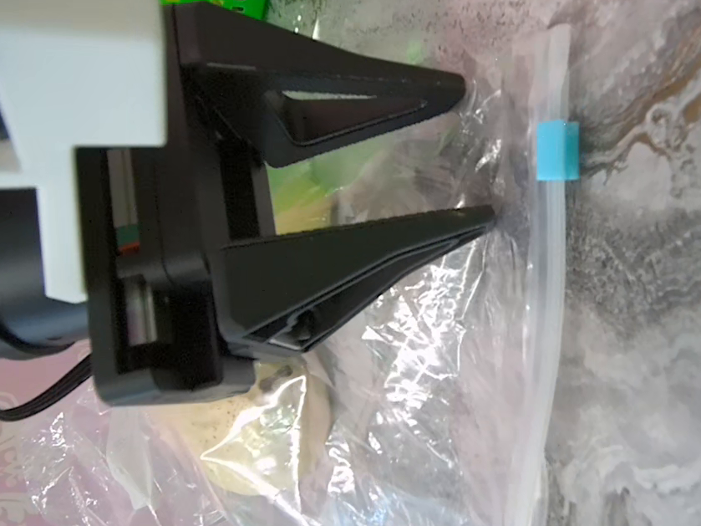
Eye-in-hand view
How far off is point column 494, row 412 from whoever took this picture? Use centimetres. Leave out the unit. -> 18.3
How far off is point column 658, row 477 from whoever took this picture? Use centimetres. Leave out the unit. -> 12.2
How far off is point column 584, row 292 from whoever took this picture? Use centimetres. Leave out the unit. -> 14.1
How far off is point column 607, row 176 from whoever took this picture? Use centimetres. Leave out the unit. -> 13.0
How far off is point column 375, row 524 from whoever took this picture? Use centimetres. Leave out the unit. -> 27.8
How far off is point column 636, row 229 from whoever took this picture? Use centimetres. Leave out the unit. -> 12.3
